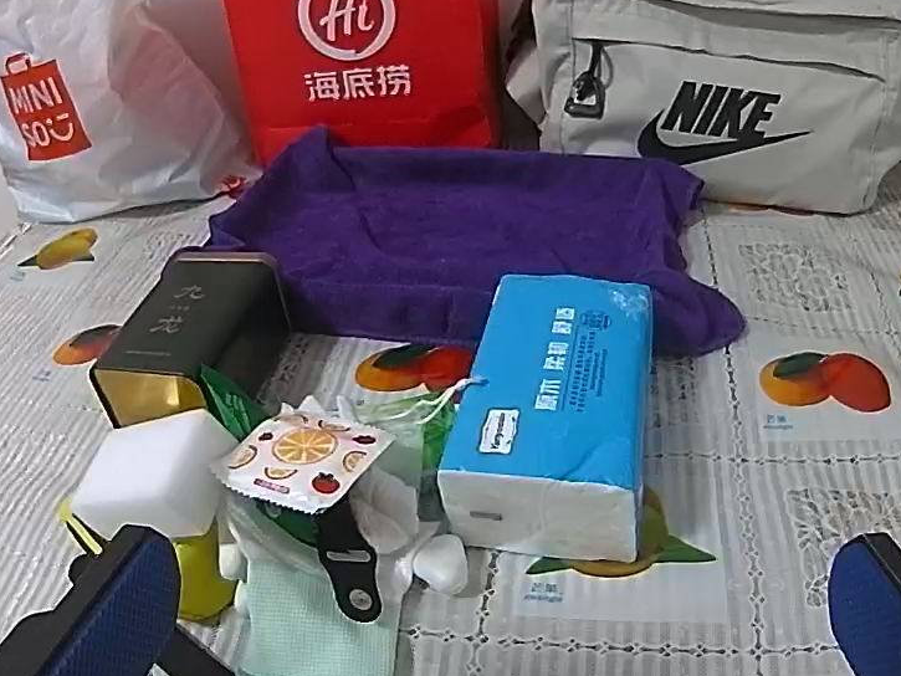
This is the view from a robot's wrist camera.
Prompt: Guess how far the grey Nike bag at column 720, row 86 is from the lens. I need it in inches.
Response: Approximately 22.6 in.

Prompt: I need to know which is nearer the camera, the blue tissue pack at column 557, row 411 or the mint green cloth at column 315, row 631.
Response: The mint green cloth.

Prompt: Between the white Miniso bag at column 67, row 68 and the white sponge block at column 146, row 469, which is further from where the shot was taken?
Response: The white Miniso bag.

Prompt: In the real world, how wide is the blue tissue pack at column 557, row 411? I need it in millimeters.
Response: Approximately 88 mm.

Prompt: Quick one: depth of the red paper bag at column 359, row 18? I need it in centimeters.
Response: Approximately 60.4 cm.

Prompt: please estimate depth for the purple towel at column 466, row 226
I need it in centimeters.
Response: Approximately 59.7 cm.

